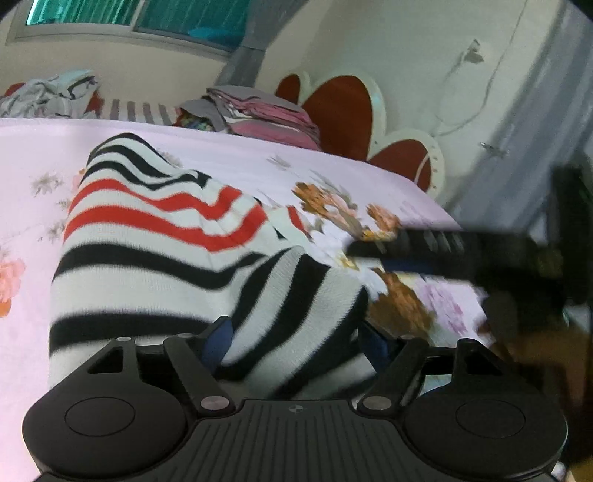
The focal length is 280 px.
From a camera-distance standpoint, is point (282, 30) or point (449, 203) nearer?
point (449, 203)

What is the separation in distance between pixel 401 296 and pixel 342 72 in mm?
1464

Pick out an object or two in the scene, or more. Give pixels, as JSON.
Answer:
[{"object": "pink floral bed sheet", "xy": [30, 174]}, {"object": "small knit sweater", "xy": [156, 237]}]

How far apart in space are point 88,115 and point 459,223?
162.1 centimetres

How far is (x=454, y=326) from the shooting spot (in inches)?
15.05

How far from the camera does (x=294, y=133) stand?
3.524ft

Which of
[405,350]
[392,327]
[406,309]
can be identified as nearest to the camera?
[405,350]

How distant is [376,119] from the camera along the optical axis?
1206mm

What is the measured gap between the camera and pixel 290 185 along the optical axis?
486 millimetres

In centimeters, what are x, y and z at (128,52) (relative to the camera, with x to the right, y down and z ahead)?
(-101.1, -122.8, 107.8)

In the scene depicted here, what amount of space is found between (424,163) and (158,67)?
1.625 meters

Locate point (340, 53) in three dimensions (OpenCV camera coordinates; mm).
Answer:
(273, -1301, 1413)

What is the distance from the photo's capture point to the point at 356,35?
1306 mm

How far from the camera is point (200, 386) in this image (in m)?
0.068

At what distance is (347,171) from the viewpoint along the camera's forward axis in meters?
0.683

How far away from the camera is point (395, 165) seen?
114.6 centimetres

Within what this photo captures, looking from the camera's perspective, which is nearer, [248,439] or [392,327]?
[248,439]
